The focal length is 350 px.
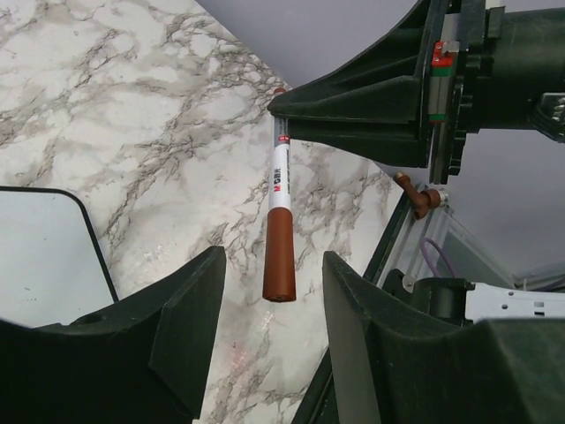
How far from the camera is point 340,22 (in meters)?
0.538

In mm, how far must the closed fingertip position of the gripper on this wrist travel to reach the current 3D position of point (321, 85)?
105

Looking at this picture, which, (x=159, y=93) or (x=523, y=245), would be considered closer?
(x=159, y=93)

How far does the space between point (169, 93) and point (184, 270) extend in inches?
18.08

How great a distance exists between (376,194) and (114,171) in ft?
1.376

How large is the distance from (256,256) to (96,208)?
20.2cm

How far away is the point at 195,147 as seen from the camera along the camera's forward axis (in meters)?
0.488

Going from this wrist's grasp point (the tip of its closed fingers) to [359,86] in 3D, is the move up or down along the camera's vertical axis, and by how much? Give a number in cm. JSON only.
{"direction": "up", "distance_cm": 8.9}

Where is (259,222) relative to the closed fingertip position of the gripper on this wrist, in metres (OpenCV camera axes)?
(-0.029, -0.010, 0.337)

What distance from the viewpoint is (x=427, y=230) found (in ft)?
2.062

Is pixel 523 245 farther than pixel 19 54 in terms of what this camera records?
Yes

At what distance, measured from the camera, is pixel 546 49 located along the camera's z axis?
15.1 cm

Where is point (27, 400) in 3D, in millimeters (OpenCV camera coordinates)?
(-32, 23, 43)

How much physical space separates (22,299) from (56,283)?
0.099 feet

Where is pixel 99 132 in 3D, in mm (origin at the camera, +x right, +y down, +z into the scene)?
(-235, -105, 433)

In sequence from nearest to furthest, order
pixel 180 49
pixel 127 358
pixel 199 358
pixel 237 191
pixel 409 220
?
pixel 127 358 → pixel 199 358 → pixel 237 191 → pixel 180 49 → pixel 409 220

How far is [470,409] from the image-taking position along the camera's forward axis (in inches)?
1.41

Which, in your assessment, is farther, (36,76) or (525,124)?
(36,76)

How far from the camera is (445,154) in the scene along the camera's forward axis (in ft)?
0.591

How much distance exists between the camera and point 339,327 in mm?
98

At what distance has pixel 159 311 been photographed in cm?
8.1

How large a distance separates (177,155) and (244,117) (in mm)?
138

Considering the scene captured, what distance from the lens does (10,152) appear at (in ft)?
1.245

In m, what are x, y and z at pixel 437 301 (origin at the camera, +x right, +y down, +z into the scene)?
(0.175, 0.098, 0.394)

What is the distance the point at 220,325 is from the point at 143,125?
282 millimetres

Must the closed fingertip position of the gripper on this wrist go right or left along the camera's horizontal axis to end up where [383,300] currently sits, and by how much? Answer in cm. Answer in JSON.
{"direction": "right", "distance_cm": 3.2}

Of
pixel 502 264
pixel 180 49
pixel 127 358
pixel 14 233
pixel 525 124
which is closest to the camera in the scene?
pixel 127 358
